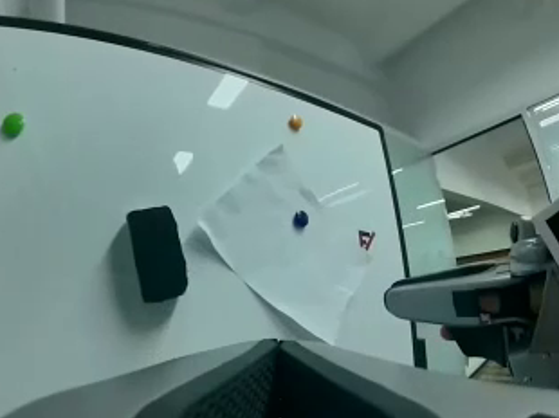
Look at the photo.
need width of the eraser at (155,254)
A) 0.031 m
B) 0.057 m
B
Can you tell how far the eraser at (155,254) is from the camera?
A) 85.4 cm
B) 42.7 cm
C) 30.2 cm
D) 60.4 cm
C
